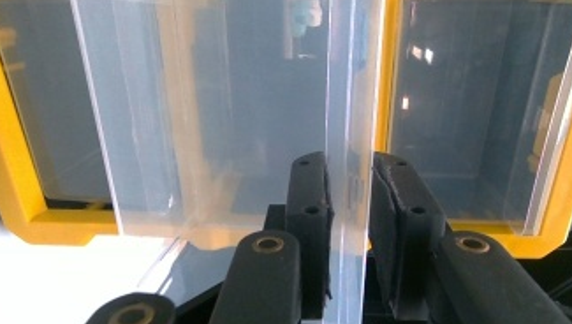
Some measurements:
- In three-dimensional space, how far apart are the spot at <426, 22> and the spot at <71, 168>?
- 20.1 cm
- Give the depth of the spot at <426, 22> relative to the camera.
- 18.0 cm
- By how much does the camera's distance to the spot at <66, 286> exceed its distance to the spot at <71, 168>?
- 6.5 cm
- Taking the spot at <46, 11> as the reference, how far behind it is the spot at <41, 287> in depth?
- 7.4 cm
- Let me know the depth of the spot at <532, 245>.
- 19.2 cm
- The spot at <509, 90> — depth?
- 19.0 cm
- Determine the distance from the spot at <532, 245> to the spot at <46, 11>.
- 26.6 cm
